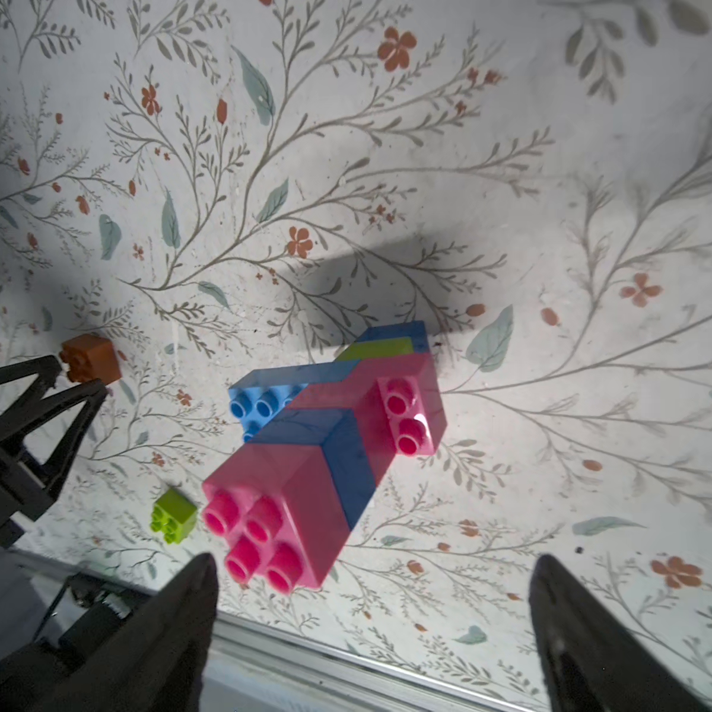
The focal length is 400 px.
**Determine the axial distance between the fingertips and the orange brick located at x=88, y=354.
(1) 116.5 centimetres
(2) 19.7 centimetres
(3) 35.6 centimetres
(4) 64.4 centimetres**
2

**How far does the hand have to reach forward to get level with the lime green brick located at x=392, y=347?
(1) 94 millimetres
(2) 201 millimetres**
1

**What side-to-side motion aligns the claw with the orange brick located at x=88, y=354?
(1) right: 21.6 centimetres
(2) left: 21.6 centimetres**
2

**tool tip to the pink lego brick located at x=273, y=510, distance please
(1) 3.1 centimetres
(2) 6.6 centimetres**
1

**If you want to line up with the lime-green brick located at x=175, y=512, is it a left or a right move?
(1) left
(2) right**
1

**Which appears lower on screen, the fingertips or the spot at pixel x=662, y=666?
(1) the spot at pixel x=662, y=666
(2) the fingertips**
1

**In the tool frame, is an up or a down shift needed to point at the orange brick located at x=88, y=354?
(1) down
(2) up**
1

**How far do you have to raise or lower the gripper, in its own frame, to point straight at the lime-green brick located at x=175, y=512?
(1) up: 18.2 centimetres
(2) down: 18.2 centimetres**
2

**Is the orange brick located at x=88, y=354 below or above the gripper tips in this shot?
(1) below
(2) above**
2

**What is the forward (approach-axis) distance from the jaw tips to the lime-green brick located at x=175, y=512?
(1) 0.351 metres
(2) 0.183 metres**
2

